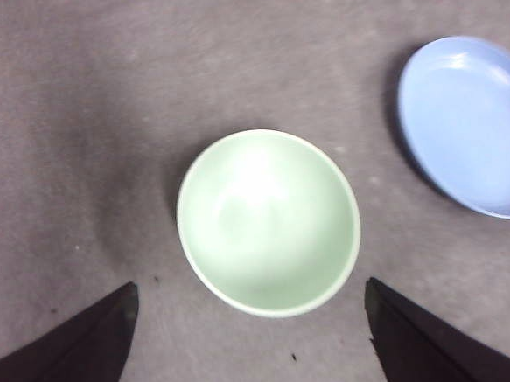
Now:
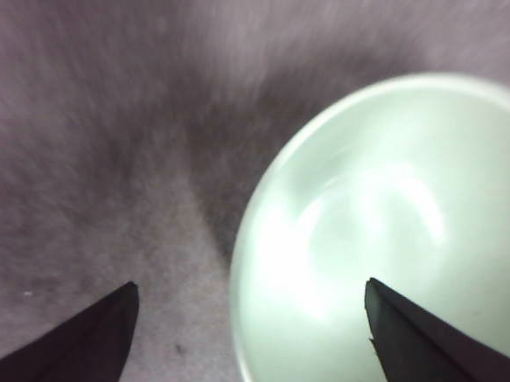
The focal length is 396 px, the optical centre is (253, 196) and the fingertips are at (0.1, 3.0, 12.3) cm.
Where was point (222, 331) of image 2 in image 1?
[179, 270]
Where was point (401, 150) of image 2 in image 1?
[263, 169]
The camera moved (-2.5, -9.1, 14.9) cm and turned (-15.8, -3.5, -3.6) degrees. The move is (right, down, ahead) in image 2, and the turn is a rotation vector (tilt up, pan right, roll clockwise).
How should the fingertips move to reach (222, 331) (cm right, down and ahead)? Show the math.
In image 1: (179, 270)
Lens distortion: small
With the camera's turn undone = (179, 270) rotated by (15.8, 3.5, 3.6) degrees = (204, 156)
Shift in y = 156 - 331 = -175 px
Pixels from centre = 156 - 196 = -40 px
Depth = (focal length * move down - pixels from centre * move ahead) / shift = (396 * (-9.1) - (-40) * 14.9) / (-175) = (-3603.6 - (-596)) / (-175) = -3007.6 / (-175) = 17.2 cm
Right of the camera = (x - centre x) * depth / focal length = (222 - 253) * 17.2 / 396 = -1.3 cm
Down from the camera = (y - centre y) * depth / focal length = (331 - 196) * 17.2 / 396 = 5.9 cm
Offset = (right, down, depth) - fingertips = (-1.3, 5.9, 17.2) - (0.1, 3.0, 12.3) = (-1.4, 2.9, 4.9) cm
Is that point where the fingertips would close? no
